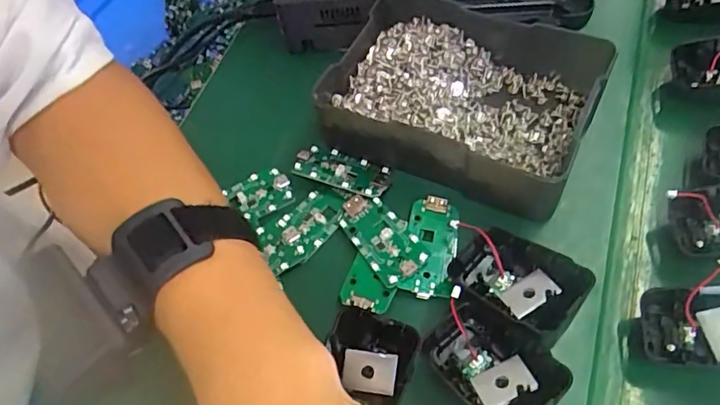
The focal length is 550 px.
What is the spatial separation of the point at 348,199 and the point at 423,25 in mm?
134

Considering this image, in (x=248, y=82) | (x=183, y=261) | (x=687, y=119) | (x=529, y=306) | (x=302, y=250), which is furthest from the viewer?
(x=248, y=82)

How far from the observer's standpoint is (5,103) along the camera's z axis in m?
0.259

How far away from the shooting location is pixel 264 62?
453 mm

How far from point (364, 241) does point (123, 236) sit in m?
0.132

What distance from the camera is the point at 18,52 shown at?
0.250 meters

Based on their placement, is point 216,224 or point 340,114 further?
point 340,114

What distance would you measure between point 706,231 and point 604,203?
5.8 cm

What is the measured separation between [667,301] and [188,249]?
0.808ft

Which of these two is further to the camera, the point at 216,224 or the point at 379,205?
the point at 379,205

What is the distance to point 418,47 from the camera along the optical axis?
1.188ft

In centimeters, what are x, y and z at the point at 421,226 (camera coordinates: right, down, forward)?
(3.7, 1.4, 32.5)

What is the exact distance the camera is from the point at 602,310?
0.291 m

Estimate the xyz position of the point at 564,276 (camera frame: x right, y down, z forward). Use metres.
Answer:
(0.106, 0.038, 0.273)

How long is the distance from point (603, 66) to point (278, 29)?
9.08 inches

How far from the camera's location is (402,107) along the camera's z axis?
346mm

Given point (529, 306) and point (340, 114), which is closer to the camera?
point (529, 306)

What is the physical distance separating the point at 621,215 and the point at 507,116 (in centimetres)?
9.7

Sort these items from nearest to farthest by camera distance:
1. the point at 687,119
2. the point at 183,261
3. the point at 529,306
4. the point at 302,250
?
the point at 183,261
the point at 529,306
the point at 302,250
the point at 687,119

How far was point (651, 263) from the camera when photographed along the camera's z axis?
34.5 centimetres

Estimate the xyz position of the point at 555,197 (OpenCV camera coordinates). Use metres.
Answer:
(0.108, -0.003, 0.293)

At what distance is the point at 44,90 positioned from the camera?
26.4 cm

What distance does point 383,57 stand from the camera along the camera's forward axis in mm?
367
